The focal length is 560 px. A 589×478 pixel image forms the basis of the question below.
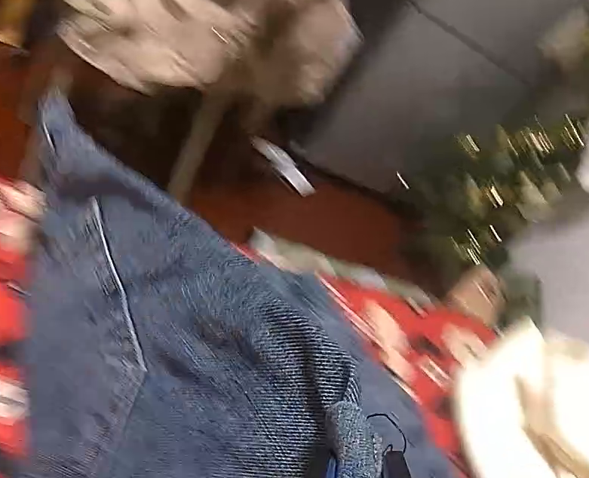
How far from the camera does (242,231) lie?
4.588 feet

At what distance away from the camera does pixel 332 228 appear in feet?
5.317

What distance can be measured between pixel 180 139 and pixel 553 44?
3.531ft

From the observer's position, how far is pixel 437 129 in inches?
68.84

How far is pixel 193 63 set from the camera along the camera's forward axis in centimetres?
98.0

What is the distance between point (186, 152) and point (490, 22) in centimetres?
96.1

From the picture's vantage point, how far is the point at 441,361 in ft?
1.729

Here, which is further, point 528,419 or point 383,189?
point 383,189

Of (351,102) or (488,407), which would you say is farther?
(351,102)

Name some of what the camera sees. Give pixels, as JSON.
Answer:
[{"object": "shorts", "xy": [211, 336]}]

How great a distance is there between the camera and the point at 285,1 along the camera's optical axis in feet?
3.059

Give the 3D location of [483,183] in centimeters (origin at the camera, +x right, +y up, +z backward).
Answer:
(54.7, 17.4, -158.6)

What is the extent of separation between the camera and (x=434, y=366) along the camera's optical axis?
20.40 inches

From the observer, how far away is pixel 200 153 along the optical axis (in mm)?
1219

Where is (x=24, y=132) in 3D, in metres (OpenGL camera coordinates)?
(-0.682, 0.290, -1.292)

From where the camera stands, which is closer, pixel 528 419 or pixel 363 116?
pixel 528 419

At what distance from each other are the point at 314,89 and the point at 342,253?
1.617ft

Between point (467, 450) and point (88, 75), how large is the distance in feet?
5.188
